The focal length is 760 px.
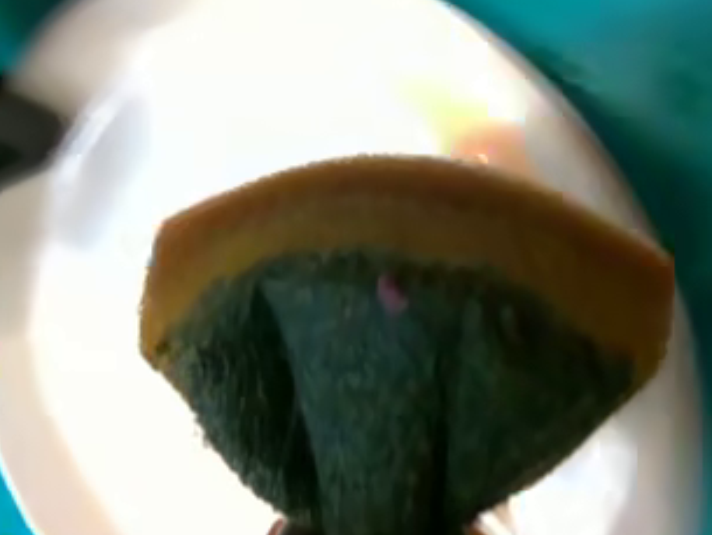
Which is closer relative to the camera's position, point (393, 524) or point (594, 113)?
point (393, 524)

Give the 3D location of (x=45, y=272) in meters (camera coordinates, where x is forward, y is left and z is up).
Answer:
(0.218, 0.089, -0.001)

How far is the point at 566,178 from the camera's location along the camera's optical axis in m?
0.15

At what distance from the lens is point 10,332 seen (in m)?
0.22

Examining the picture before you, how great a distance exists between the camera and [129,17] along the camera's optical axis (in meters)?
0.18

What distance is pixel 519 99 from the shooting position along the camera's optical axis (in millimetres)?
149

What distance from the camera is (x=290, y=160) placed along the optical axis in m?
0.18

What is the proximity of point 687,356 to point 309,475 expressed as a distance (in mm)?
98

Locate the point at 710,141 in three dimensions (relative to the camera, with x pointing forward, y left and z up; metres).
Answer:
(0.137, -0.065, 0.023)

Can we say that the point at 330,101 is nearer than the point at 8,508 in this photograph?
Yes

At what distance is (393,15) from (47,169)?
0.342 ft

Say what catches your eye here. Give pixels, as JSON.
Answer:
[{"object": "folded sponge", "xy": [400, 344]}]

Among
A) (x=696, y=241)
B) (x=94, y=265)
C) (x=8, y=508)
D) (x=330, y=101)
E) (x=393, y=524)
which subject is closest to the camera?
(x=393, y=524)

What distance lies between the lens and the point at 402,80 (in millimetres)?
161

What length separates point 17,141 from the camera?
18.3cm

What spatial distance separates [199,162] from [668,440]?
12.4 centimetres

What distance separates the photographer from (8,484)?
23.4 centimetres

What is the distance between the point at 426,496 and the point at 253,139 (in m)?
0.12
